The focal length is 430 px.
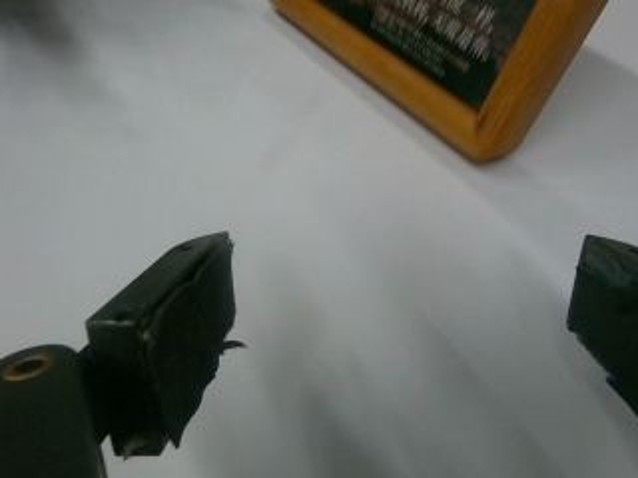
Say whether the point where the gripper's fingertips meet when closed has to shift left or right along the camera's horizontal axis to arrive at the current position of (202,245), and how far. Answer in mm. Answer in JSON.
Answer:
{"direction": "left", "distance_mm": 42}

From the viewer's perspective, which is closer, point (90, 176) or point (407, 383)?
point (407, 383)

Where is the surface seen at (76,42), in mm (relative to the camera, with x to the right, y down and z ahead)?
(-133, -109, 251)

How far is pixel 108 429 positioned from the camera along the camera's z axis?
6.9 cm

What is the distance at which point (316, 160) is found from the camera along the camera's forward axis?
0.599 ft

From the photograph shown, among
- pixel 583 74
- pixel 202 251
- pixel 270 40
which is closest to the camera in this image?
pixel 202 251

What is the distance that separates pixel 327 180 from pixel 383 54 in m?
0.06

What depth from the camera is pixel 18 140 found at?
0.21 metres

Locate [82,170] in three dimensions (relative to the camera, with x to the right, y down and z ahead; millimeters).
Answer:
(-99, -29, 191)

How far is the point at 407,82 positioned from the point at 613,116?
0.314 ft

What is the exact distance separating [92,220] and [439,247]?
0.433 feet

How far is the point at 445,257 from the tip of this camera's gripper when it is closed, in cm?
4.6

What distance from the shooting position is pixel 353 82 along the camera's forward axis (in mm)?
210

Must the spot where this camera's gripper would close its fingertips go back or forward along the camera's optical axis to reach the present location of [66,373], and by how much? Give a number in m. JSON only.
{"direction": "back", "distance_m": 0.049}

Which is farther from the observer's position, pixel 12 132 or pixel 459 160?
pixel 12 132

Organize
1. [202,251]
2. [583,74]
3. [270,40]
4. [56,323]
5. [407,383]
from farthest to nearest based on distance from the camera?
1. [270,40]
2. [583,74]
3. [56,323]
4. [407,383]
5. [202,251]

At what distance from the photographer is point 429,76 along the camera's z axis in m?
0.17

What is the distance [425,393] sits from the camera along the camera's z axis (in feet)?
0.41

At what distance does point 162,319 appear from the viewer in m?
0.07

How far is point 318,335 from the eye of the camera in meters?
0.14

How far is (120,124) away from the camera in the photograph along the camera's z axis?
0.21m

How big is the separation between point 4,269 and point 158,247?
0.05 m

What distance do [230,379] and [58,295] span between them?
7.0 cm

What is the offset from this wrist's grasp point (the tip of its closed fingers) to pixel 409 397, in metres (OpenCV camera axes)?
(0.007, 0.040, 0.013)

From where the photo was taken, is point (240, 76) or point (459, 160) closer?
point (459, 160)

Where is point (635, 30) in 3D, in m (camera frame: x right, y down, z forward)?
(0.172, -0.114, 0.219)

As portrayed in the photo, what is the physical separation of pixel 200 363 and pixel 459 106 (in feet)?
0.44
